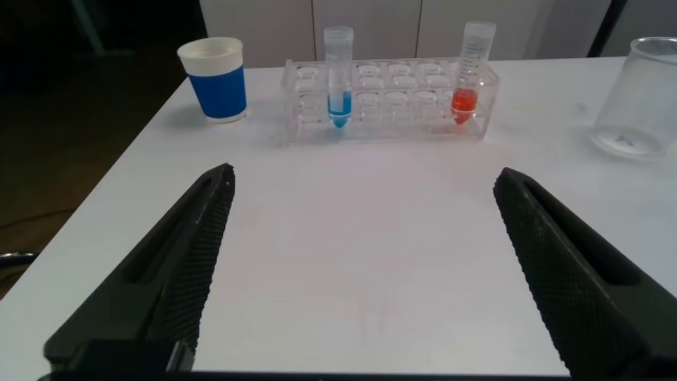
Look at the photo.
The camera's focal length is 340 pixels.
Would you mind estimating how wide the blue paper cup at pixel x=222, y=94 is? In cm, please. 6.5 cm
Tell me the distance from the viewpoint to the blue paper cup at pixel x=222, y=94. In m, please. 0.430 m
